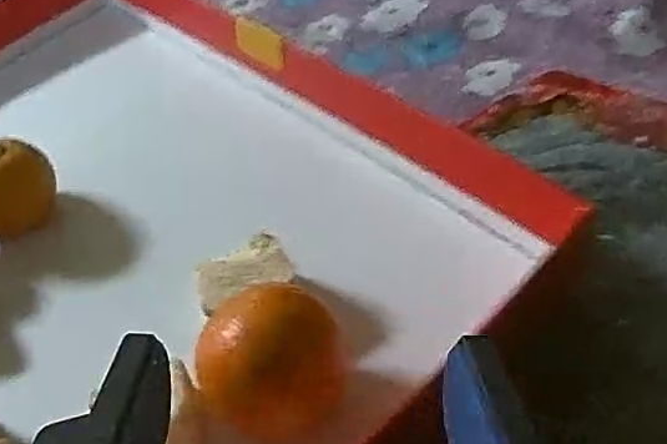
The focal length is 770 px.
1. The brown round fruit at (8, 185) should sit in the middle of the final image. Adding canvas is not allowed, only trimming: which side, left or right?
right
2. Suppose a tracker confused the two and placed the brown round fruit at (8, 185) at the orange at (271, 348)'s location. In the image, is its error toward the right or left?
right
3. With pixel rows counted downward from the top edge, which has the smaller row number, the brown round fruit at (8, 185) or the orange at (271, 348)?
the brown round fruit
